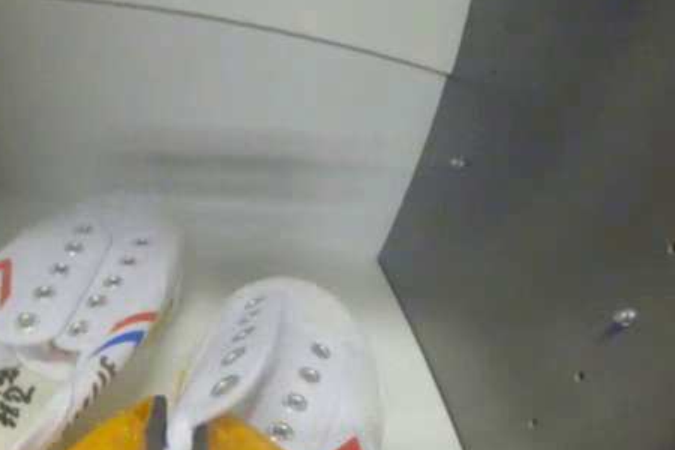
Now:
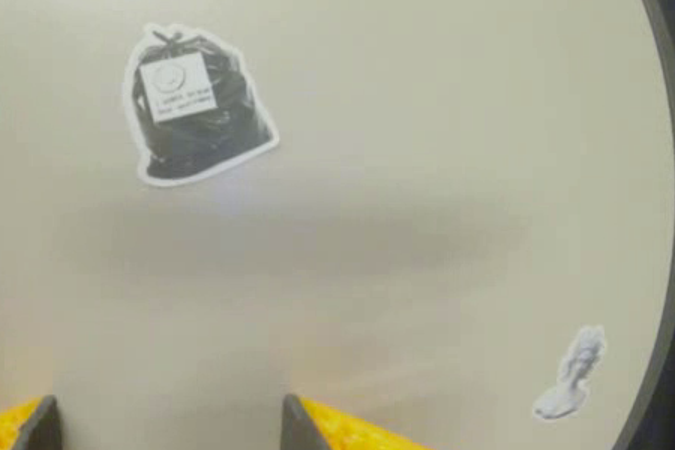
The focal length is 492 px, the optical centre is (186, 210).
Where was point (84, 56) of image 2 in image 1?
out of view
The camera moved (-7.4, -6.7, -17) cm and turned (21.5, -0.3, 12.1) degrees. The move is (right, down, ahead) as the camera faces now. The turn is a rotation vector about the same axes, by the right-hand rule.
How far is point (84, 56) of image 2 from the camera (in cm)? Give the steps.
Match in image 1: out of view, so can't triangulate
Depth ≈ 16.2 cm
